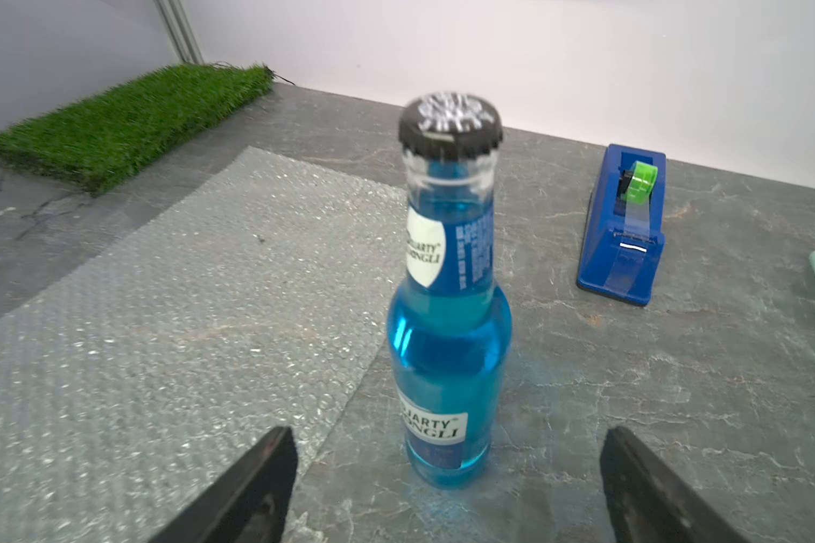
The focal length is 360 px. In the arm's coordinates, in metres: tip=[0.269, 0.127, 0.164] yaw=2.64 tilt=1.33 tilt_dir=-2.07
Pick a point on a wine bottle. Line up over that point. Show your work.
Wine bottle: at (448, 355)
Going straight down, the gripper lands: below the picture
Offset right in the picture ≈ 0.002 m
Offset up in the picture ≈ 0.041 m
Picture right, in the arm's axes = (cos(yaw), sin(yaw)) = (cos(2.64), sin(2.64)) = (-0.877, 0.481)
Picture up, in the arm's axes = (-sin(yaw), cos(yaw)) = (-0.481, -0.877)
Move = offset right × picture right + offset up × picture up = 0.002 × (-0.877, 0.481) + 0.041 × (-0.481, -0.877) = (-0.021, -0.035) m
New position = tip + move = (0.269, 0.127) + (-0.021, -0.035) = (0.248, 0.092) m
Distance to move = √((-0.021)² + (-0.035)²) = 0.041 m
Lined up before moving (within 0.02 m)? 0.041 ≥ 0.02, so no
